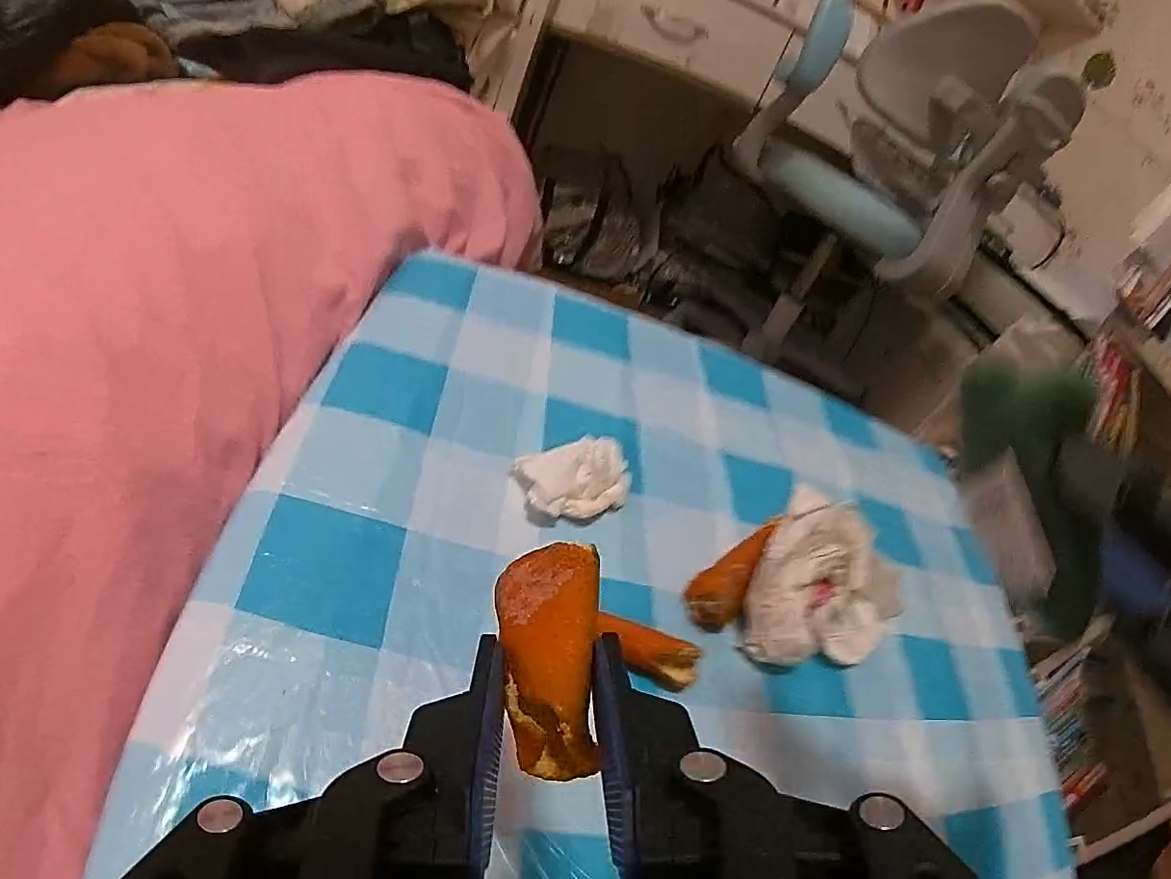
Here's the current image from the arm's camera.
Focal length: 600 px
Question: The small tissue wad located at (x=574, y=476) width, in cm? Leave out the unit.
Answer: 3.8

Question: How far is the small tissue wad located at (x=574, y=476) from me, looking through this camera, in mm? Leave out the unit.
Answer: 274

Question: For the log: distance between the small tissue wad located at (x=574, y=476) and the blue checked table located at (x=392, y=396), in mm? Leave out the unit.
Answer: 98

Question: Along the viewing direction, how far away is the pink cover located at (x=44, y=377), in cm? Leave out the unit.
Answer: 16.8

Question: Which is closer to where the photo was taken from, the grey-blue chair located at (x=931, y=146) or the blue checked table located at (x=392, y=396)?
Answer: blue checked table

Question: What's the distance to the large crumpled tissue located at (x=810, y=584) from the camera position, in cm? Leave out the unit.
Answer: 25.0

